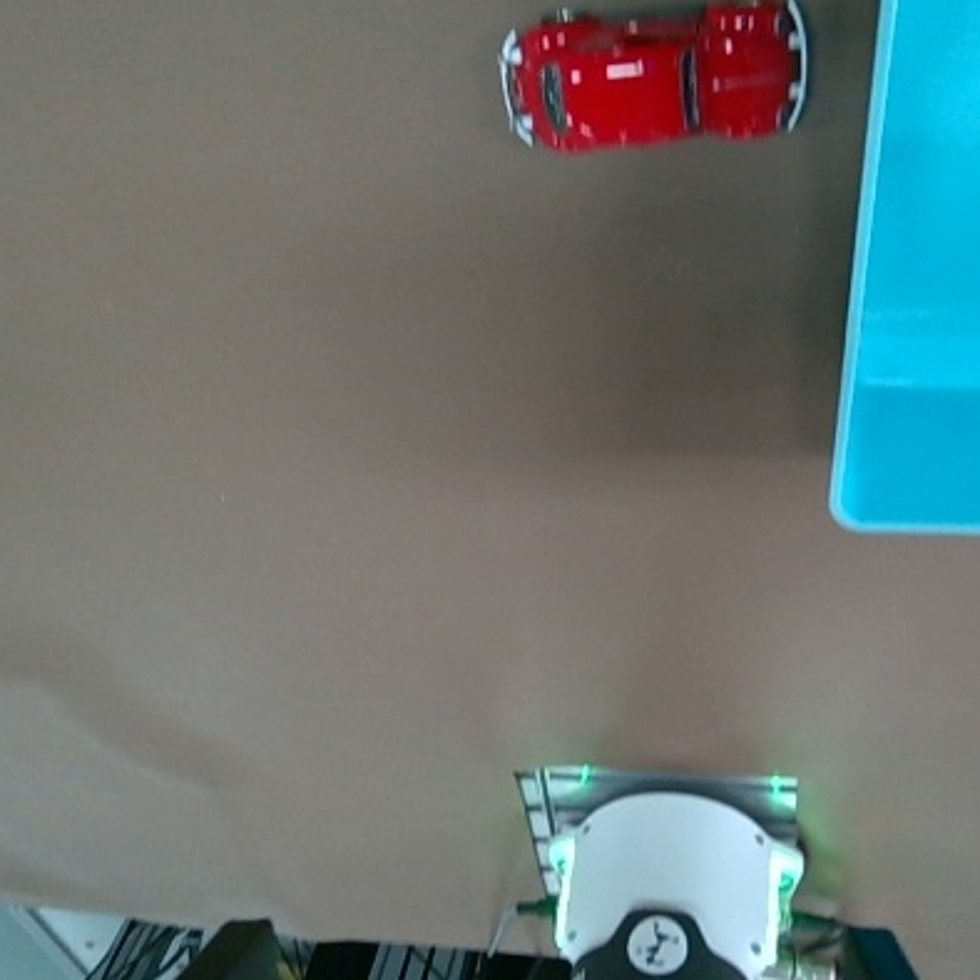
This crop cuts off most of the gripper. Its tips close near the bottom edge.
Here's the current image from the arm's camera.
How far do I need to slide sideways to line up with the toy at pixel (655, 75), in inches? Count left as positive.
-0.8
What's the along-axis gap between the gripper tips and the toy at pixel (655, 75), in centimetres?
21.0
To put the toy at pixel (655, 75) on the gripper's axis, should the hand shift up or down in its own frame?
up
